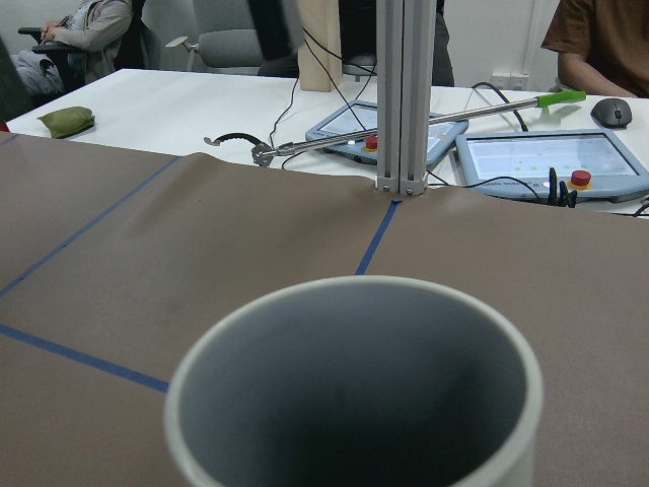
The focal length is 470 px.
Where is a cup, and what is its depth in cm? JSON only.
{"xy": [359, 379], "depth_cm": 15.4}
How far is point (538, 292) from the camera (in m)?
0.490
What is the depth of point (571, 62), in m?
1.446
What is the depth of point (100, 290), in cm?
54.6
